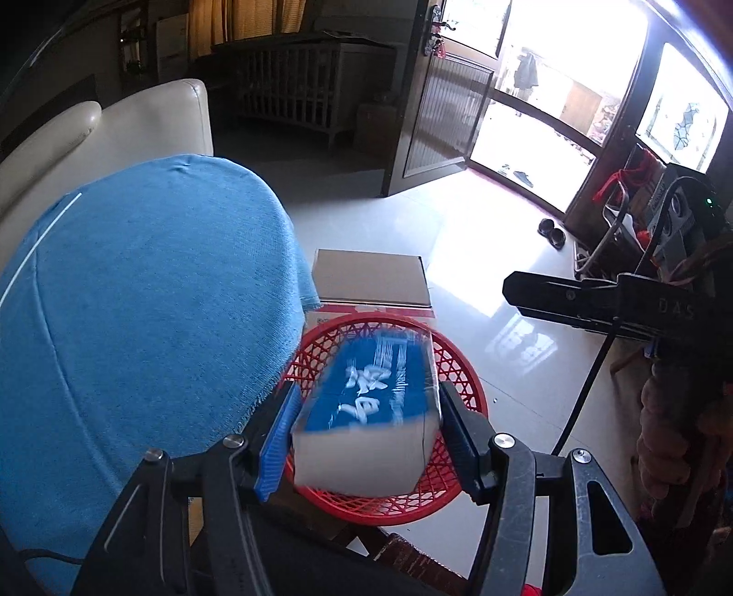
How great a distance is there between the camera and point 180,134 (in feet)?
1.846

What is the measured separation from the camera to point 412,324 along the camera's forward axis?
0.336 meters

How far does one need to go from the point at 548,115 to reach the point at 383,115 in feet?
3.719

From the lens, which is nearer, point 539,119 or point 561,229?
point 539,119

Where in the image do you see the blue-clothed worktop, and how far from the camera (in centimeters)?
[137, 298], 24.9 centimeters

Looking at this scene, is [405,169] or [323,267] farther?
[405,169]

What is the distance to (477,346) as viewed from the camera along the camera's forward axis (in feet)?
3.244

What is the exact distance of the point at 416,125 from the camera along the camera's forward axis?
1.148m

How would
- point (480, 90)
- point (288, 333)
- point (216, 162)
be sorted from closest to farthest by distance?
point (288, 333)
point (216, 162)
point (480, 90)

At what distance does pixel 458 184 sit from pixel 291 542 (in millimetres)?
1998

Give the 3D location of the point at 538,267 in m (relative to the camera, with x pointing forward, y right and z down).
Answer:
(1.309, 0.946, -0.263)

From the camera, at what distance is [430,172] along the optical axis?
1562 millimetres

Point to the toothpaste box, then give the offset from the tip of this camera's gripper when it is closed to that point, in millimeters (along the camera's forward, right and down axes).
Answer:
[366, 394], offset (-23, 1, -4)

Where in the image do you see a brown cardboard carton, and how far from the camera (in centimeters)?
(366, 277), 53.7 centimeters

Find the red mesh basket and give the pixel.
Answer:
[366, 317]

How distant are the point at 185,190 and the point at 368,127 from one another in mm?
1623

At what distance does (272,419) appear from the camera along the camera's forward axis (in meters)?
0.087

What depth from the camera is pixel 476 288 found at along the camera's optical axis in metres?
1.154

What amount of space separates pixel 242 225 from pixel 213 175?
184mm

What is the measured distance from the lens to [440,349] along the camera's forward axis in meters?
0.343

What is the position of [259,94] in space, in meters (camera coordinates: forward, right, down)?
(1.567, -0.822, -1.721)
